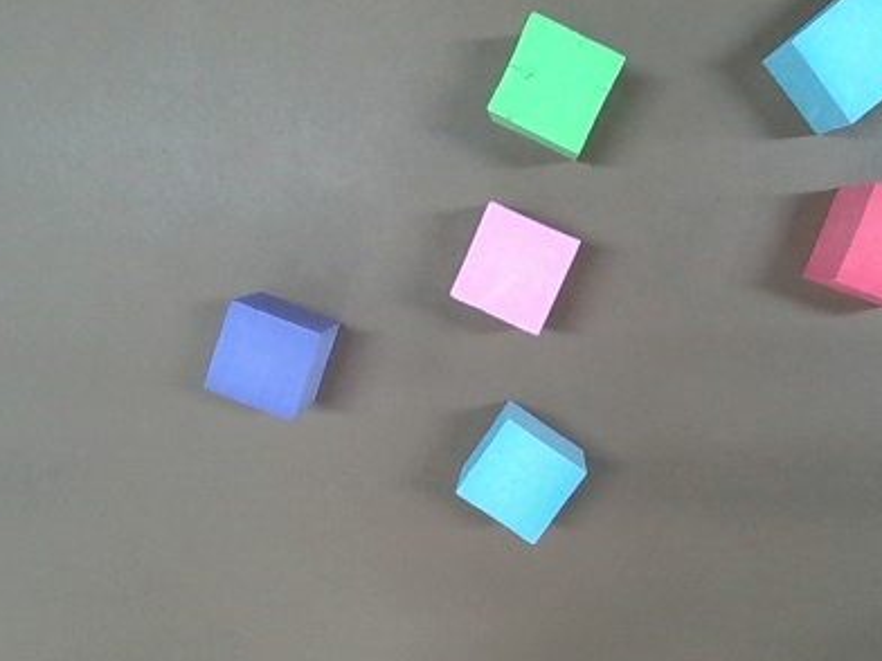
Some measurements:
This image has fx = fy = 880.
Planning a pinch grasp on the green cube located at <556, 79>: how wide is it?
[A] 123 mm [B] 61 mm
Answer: [B]
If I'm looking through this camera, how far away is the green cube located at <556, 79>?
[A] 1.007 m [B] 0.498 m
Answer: [B]
